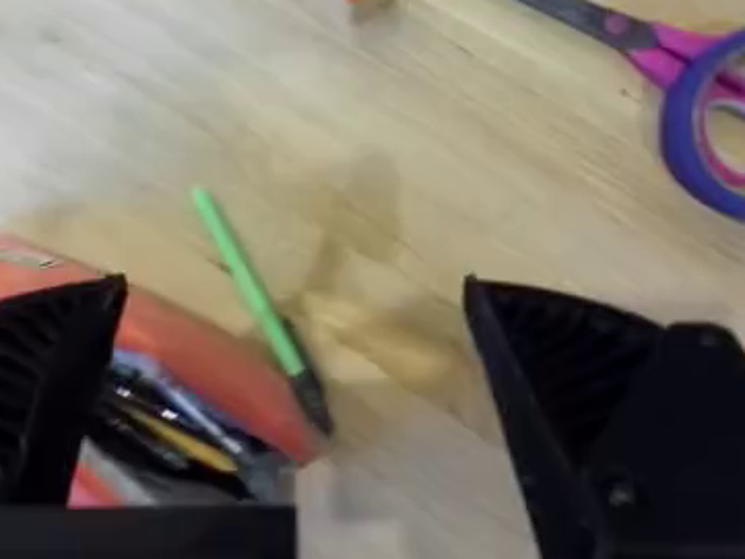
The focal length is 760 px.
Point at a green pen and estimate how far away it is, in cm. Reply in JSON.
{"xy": [252, 304], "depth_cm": 39.6}
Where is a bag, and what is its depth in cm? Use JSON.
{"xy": [153, 380], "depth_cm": 35.9}
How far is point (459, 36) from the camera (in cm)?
41.5
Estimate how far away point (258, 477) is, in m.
0.350
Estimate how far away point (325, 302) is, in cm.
40.0
